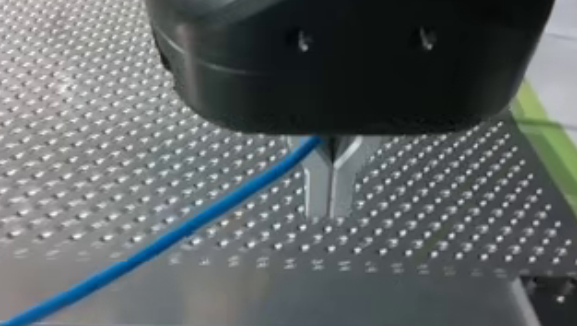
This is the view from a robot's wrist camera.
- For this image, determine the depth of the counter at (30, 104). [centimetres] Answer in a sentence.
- It's roughly 49.0 cm from the lens.
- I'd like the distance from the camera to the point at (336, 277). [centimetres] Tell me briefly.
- Roughly 39.2 cm.
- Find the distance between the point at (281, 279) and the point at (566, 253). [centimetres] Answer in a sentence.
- I get 23.5 cm.
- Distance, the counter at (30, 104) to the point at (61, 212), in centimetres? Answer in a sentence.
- It's about 14.0 cm.
